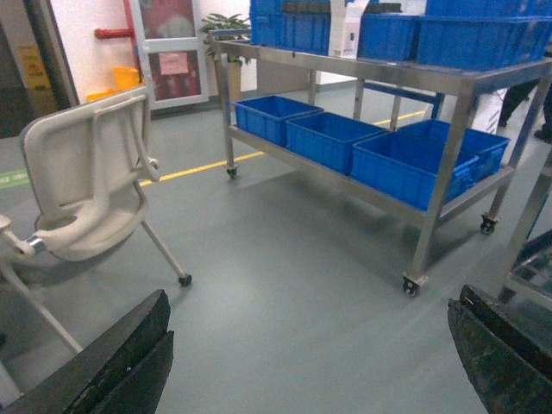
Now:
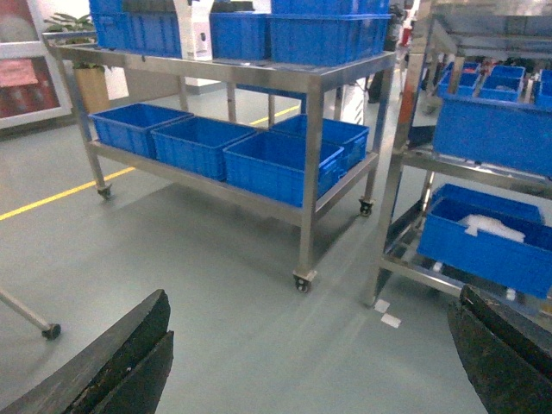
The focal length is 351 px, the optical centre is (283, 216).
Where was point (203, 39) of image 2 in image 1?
[351, 38]
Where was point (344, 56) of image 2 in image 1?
[499, 61]
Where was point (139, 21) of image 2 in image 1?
[292, 20]
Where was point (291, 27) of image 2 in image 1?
[445, 29]
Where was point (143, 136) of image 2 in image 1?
[278, 125]
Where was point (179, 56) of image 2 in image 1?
[326, 54]
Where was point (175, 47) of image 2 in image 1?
[322, 46]
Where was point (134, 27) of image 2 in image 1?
[287, 25]
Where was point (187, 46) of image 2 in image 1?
[335, 44]
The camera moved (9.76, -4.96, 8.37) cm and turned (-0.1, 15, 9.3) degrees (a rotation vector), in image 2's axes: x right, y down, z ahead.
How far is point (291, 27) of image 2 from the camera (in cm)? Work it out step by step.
Same point in image 1: (445, 29)
Lens distortion: small
With the camera's turn undone = (445, 29) rotated by (0.1, -15, -9.3) degrees = (315, 26)
Disparity in x = 315 - 291 = 24 px
Pixels from centre = 315 - 283 = 32 px
Depth = (focal length * move right - pixels from centre * move ahead) / disparity = (351 * 9.76 - 32 * 8.37) / 24 = (3425.76 - 267.84) / 24 = 3157.92 / 24 = 131.6 cm
